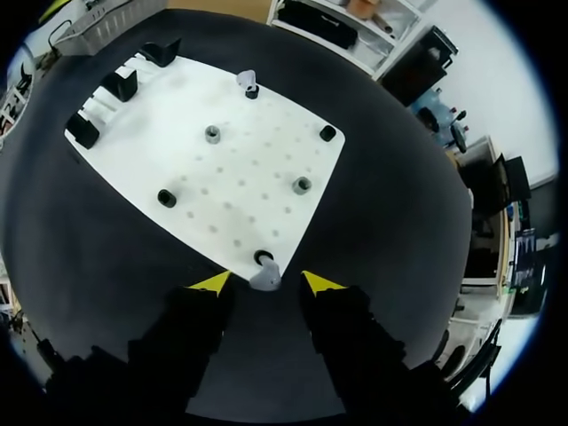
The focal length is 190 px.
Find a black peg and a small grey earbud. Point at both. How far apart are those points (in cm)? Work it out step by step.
Black peg: pixel (264, 258), depth: about 11.6 cm
Small grey earbud: pixel (264, 277), depth: about 10.0 cm
Difference in the image plane: about 0.6 cm
Depth difference = 11.6 - 10.0 = 1.6 cm
Straight-line distance = sqrt(difference in the image plane^2 + depth difference^2) = sqrt(0.6^2 + 1.6^2) = 1.7 cm
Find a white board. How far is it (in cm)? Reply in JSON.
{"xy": [221, 177], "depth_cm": 13.7}
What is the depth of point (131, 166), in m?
0.12
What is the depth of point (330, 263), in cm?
14.8
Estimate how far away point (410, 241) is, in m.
0.17
